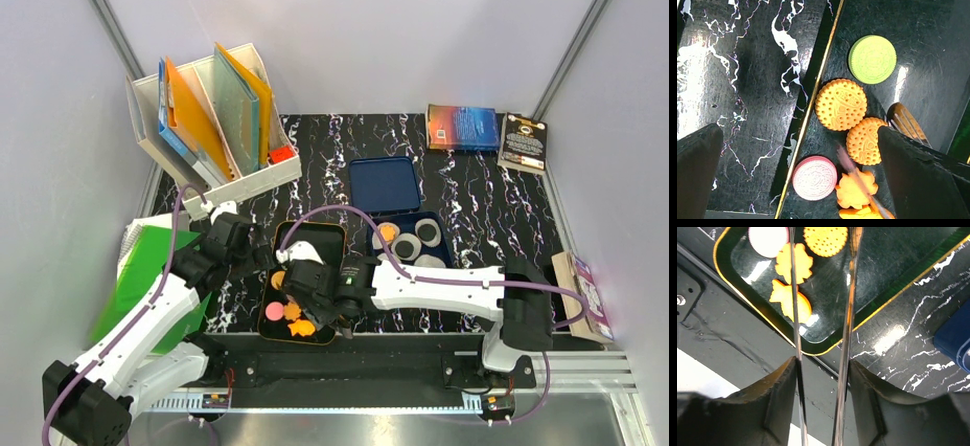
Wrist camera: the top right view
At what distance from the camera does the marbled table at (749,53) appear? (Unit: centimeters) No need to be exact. 23 centimeters.
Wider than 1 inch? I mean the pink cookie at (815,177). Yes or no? Yes.
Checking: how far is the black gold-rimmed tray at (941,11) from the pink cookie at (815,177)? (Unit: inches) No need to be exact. 8 inches.
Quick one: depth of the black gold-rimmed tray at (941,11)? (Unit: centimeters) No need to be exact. 25 centimeters.
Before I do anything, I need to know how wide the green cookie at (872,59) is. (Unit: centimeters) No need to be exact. 4 centimeters.
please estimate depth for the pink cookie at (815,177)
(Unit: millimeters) 259 millimeters.
